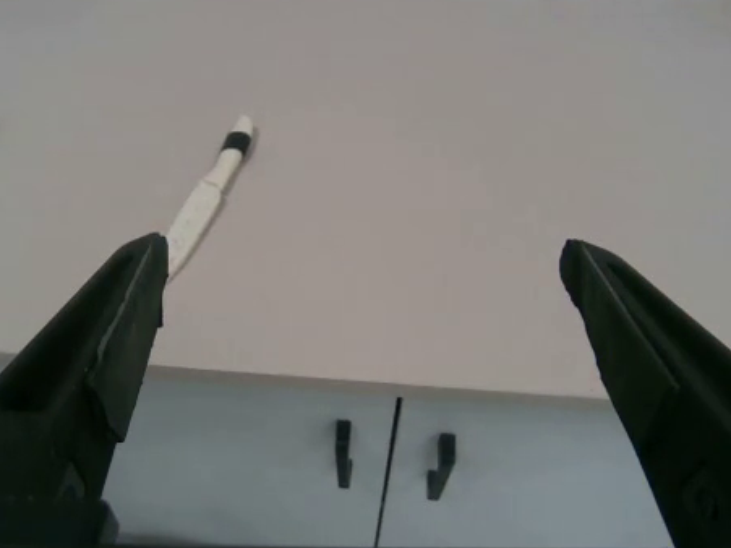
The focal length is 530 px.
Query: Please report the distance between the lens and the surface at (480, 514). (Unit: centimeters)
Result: Maybe 58.2 centimeters.
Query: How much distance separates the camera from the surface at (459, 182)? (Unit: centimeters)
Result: The camera is 46.4 centimeters from the surface at (459, 182).
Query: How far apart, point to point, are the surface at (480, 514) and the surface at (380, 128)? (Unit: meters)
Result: Looks like 0.420 meters.
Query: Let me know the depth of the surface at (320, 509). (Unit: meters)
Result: 0.612 meters or so.
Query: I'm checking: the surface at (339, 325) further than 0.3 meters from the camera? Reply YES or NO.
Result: YES
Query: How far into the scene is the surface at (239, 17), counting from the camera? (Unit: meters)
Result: Approximately 0.619 meters.
